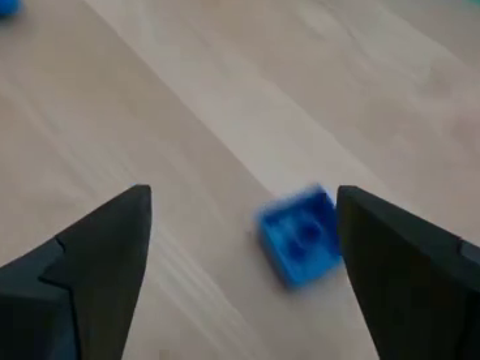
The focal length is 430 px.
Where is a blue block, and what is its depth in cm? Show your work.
Pixel: (298, 223)
Opposite edges: (287, 197), (319, 277)
Span in the image = √((319 − 287)² + (277 − 197)²) = 86 px
Physical span ≈ 3.4 cm
Distance = focal length × physical span / span in the image = 430 × 3.4 / 86 = 17.0 cm
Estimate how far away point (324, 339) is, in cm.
17.3
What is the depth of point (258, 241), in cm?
19.4
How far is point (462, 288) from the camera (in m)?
0.061
